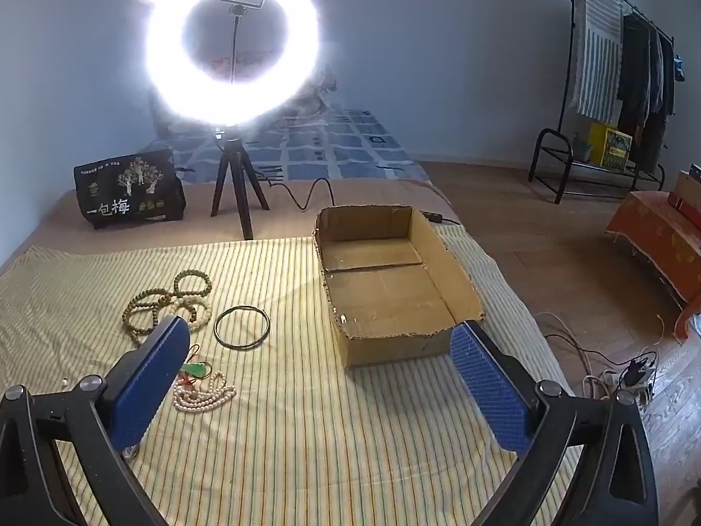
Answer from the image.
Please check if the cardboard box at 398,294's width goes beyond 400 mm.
No.
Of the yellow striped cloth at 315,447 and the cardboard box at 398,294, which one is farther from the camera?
The cardboard box.
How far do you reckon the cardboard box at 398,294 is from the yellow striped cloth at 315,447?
approx 241 mm
